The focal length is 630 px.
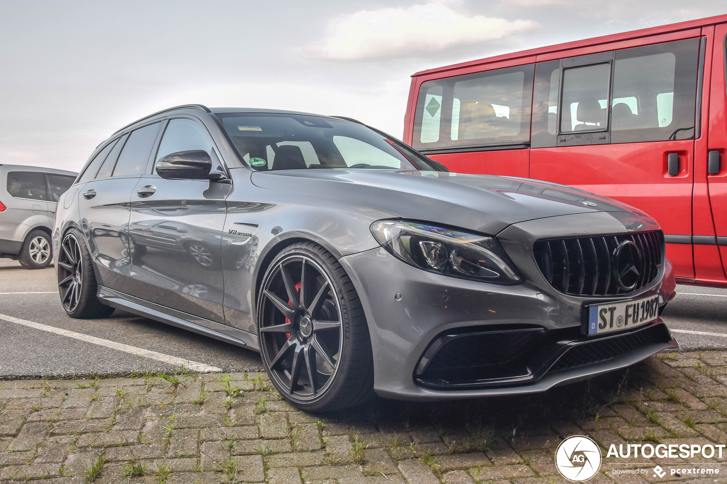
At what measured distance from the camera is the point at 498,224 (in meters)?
2.48

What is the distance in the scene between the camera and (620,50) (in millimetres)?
5320

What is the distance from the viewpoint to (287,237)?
9.59 feet

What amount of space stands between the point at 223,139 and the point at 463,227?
5.74 feet

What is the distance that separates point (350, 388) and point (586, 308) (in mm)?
1001

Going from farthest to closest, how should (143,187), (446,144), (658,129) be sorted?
(446,144) → (658,129) → (143,187)

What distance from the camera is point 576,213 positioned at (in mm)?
2723

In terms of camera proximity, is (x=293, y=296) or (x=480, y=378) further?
(x=293, y=296)

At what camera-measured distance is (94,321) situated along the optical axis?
5082 millimetres

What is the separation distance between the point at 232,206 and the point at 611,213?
1.87 meters

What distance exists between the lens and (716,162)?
4723mm

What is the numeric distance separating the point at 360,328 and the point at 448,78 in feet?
15.0

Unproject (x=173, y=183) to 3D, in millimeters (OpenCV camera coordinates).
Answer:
(-1177, -362, 3910)

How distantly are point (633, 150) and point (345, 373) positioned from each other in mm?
3652

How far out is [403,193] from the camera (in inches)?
106

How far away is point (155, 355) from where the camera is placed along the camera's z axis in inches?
153

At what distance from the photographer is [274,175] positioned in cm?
326

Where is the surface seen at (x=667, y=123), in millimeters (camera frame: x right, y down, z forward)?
(2403, -933, 4996)

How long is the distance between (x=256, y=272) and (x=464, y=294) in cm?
117

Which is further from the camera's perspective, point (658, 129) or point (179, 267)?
point (658, 129)

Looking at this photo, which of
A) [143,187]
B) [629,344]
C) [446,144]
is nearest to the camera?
[629,344]

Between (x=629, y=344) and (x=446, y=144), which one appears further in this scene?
(x=446, y=144)

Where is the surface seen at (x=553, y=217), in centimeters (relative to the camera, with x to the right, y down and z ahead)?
(79, -10, 262)
